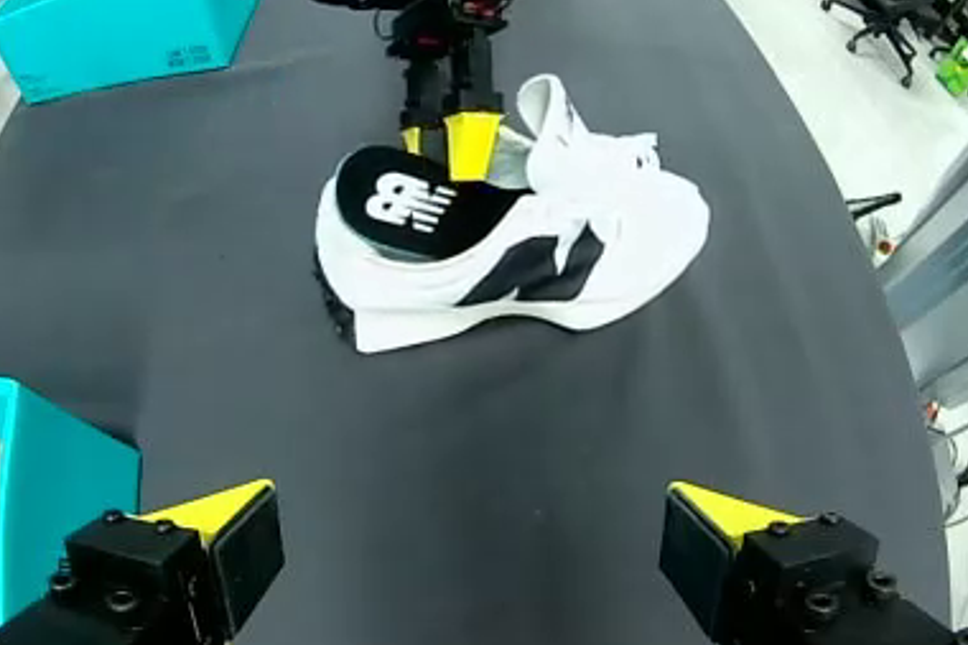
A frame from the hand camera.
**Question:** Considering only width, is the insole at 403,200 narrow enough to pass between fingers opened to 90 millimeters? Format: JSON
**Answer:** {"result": true}

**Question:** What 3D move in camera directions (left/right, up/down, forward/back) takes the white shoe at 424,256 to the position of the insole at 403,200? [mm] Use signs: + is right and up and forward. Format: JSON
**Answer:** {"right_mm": -11, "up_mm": 31, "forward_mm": -6}

